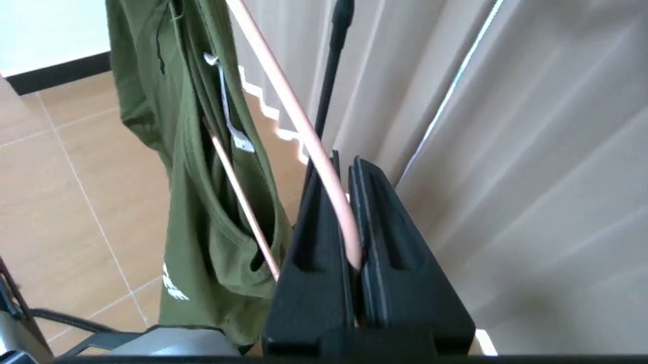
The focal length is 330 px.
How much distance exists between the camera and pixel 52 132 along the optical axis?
127.6 cm

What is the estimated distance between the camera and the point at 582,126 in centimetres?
53.7

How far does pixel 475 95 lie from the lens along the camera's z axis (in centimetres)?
63.8

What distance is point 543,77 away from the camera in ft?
1.759

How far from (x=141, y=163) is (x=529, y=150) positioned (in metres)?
1.245

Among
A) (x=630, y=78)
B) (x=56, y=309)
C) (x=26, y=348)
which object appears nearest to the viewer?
(x=630, y=78)

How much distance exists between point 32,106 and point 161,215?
2.591ft

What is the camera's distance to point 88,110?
1346mm

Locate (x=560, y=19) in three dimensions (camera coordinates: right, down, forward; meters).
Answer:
(0.351, -0.239, 0.476)

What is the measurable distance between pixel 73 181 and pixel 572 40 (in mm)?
1470

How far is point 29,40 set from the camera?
4.262 feet

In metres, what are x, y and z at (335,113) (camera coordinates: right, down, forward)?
(0.045, -0.221, 1.066)

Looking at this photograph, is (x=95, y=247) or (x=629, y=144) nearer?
(x=629, y=144)

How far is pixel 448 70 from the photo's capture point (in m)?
0.646

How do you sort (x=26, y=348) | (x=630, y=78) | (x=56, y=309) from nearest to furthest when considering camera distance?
(x=630, y=78)
(x=26, y=348)
(x=56, y=309)

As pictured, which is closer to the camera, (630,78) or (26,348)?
(630,78)

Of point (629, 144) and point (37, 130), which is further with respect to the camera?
point (37, 130)

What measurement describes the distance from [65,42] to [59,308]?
109.8 cm

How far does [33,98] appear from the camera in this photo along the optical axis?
135.7 cm

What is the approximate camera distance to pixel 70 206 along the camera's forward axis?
44.39 inches

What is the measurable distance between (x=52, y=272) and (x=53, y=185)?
0.334m

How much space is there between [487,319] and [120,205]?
4.289 feet

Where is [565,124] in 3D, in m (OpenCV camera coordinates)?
(0.417, -0.097, 0.554)
